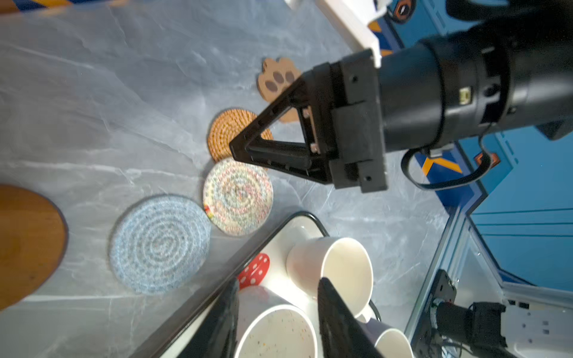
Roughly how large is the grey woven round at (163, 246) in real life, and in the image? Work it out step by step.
Real size ≈ 10.4 cm
Edges: (128, 212), (192, 275)
Size in the image = √((192 − 128)² + (275 − 212)²) = 90 px
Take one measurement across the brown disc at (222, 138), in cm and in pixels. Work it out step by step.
Real size ≈ 8.9 cm
Edges: (212, 156), (241, 109)
Size in the image = √((241 − 212)² + (156 − 109)²) = 55 px
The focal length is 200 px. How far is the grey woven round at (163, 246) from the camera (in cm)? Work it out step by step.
Distance = focal length × real size / size in the image = 200 × 10.4 / 90 = 23.1 cm
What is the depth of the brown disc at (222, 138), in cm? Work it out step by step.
Distance = focal length × real size / size in the image = 200 × 8.9 / 55 = 32.4 cm
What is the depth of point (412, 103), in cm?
10.5
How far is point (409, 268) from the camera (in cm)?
44.4
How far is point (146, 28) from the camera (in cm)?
29.3
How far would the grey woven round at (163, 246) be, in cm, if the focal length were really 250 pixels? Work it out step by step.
Distance = focal length × real size / size in the image = 250 × 10.4 / 90 = 28.9 cm
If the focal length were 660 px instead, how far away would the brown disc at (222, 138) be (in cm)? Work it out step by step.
Distance = focal length × real size / size in the image = 660 × 8.9 / 55 = 106.8 cm
